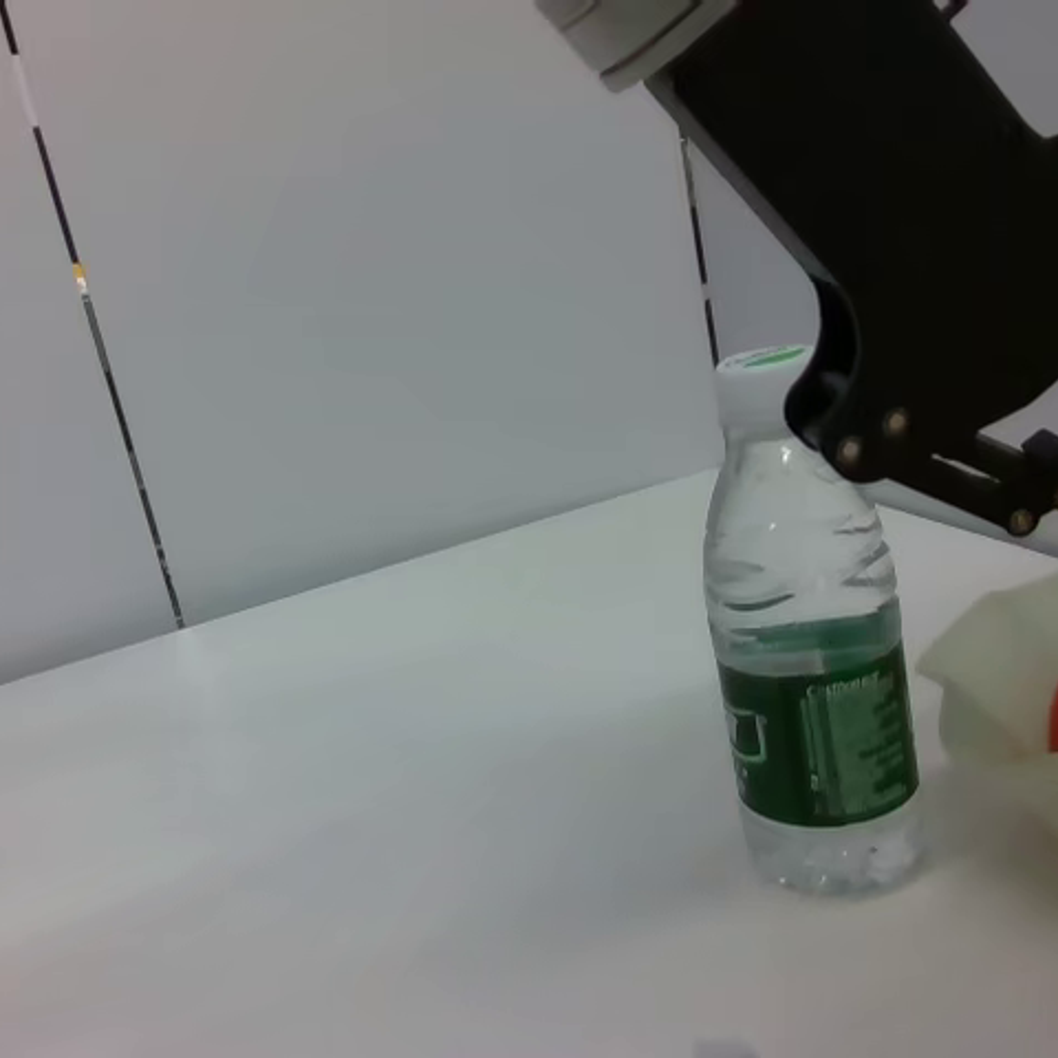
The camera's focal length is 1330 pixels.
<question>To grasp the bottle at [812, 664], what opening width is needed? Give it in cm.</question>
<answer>5.9 cm.</answer>
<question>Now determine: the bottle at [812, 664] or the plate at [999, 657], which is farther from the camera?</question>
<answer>The plate.</answer>
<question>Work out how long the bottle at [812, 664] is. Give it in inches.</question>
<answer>7.0 in.</answer>
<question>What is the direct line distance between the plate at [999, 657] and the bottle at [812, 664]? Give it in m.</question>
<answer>0.109 m.</answer>
